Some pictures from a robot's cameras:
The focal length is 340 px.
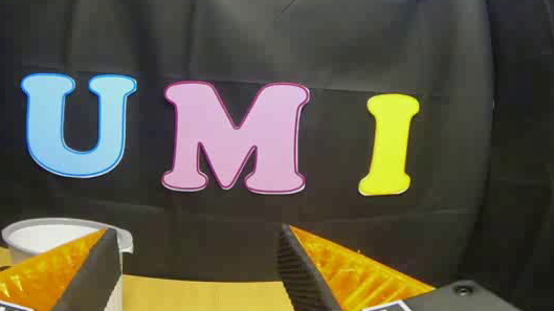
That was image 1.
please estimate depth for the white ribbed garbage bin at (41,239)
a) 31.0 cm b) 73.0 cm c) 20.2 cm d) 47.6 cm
d
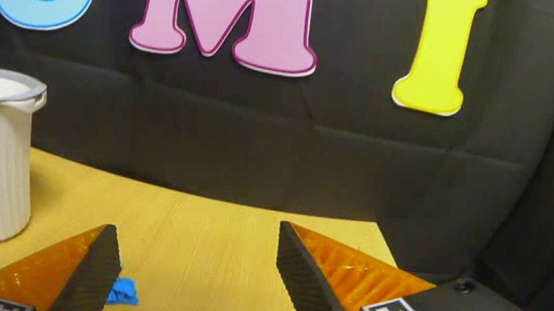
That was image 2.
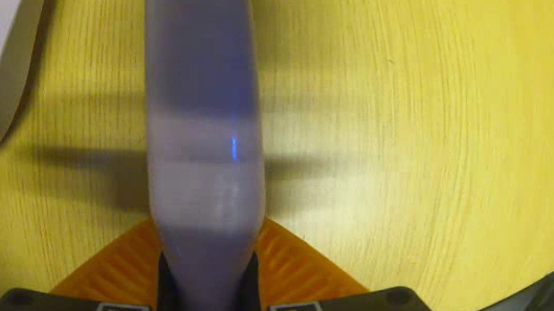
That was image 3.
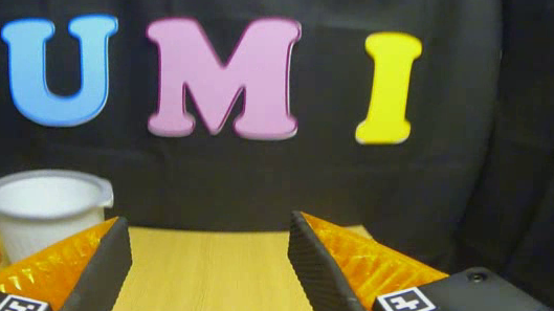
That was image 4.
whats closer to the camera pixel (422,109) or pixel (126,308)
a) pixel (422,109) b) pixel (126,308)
b
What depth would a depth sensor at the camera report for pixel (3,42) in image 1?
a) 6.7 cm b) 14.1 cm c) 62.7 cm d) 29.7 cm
c
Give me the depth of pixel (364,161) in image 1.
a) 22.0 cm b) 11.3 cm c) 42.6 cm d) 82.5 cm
d
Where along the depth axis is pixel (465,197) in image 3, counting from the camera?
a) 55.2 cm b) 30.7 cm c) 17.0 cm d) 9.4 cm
c
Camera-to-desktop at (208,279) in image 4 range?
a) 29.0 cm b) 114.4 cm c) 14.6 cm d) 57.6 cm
d
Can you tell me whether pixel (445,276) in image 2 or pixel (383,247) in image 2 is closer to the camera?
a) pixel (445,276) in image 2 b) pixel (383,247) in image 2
b
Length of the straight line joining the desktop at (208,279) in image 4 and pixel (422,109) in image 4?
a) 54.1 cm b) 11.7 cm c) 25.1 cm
a
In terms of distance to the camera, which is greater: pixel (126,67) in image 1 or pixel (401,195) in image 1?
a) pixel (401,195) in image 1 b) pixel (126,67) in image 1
a
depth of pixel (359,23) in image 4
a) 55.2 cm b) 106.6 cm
a
